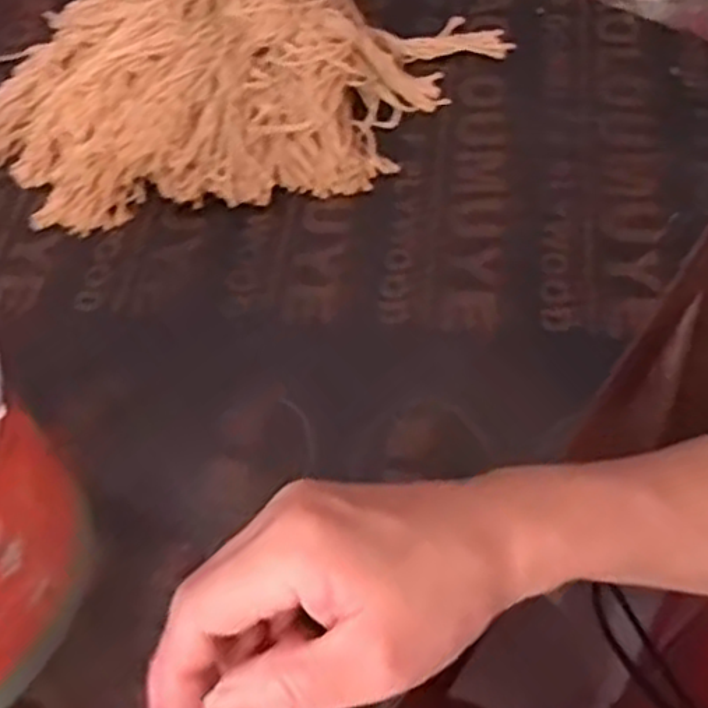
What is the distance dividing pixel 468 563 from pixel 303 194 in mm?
257

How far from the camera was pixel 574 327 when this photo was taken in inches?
17.42

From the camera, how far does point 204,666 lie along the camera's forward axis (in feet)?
1.059

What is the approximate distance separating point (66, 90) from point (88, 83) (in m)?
0.021

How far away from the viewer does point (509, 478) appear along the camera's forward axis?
34.7cm

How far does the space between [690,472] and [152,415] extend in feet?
0.829

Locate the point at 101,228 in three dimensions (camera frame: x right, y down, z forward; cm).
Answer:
(-14.3, -7.4, 51.6)

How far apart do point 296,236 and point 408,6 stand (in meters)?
0.194

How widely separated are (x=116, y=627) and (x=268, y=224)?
0.212 metres

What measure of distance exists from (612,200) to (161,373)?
0.254m

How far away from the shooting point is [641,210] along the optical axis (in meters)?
0.472

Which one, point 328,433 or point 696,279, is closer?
point 328,433

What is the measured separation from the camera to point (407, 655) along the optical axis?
30.7 centimetres

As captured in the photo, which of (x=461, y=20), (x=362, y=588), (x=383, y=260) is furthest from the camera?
(x=461, y=20)

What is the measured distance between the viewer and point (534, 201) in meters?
0.484

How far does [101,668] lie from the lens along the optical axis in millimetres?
407

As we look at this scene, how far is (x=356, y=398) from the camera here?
1.456 ft

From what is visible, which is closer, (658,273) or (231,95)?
(658,273)

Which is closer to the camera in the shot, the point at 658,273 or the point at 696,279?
the point at 658,273

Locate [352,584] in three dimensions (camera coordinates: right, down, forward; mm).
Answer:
(0, 70, 306)

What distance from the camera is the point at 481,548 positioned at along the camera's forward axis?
320mm

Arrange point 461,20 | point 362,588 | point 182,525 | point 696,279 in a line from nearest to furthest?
point 362,588 < point 182,525 < point 461,20 < point 696,279

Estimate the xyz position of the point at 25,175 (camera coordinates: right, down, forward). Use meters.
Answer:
(-0.197, -0.109, 0.544)
